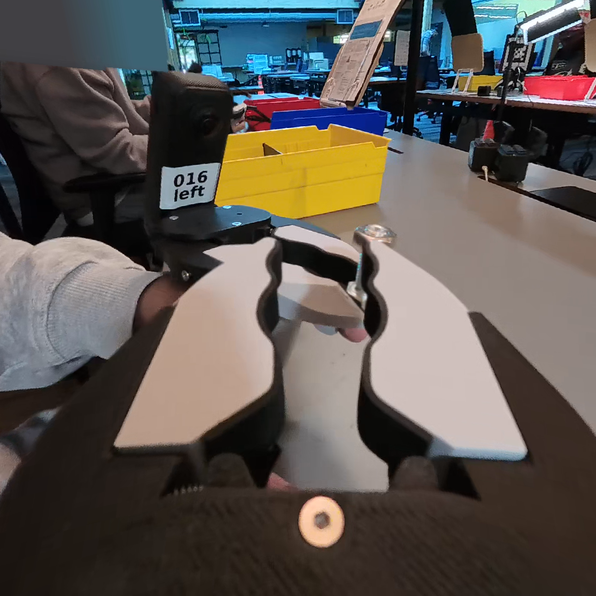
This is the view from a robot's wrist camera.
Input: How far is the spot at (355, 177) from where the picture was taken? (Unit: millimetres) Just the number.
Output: 555
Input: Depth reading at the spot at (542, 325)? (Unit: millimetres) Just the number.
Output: 315
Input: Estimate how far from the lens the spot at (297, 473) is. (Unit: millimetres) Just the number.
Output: 229
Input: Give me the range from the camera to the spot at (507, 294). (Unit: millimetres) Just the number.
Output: 359
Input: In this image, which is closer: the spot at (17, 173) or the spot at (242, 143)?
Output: spot at (242, 143)
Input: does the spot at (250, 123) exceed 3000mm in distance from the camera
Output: Nope
